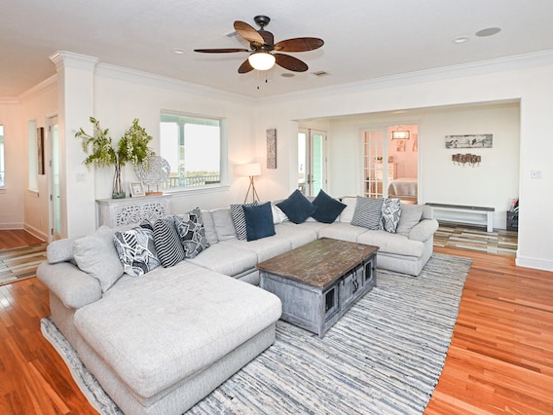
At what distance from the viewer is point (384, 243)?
13.8 ft

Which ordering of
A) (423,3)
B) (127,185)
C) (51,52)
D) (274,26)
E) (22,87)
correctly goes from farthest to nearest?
(22,87) → (127,185) → (51,52) → (274,26) → (423,3)

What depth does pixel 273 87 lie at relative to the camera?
6025 mm

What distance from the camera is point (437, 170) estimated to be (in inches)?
295

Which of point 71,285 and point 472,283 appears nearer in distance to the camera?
point 71,285

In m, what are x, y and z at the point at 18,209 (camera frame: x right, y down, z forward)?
(-5.62, 0.05, 7.50)

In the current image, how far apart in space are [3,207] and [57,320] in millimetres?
6186

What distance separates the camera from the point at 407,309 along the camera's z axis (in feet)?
10.5

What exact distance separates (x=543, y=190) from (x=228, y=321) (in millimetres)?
4424

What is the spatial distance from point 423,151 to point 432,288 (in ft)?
15.7

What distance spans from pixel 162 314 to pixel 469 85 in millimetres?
4914

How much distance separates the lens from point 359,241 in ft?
14.4

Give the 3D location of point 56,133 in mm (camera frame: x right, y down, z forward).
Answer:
(-3694, -1240, 5784)

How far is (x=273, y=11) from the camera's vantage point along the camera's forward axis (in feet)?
10.0

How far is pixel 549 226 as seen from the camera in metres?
4.22

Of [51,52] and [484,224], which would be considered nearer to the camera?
[51,52]

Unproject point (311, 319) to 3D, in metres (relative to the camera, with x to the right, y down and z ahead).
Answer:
(0.29, 0.94, 2.80)

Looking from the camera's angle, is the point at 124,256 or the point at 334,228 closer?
the point at 124,256

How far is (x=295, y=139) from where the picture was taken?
6850mm

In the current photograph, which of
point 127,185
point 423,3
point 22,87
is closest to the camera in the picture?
point 423,3

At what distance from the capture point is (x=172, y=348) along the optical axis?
1.82m

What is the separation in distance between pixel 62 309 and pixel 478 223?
24.6 ft

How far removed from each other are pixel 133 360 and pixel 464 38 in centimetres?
434
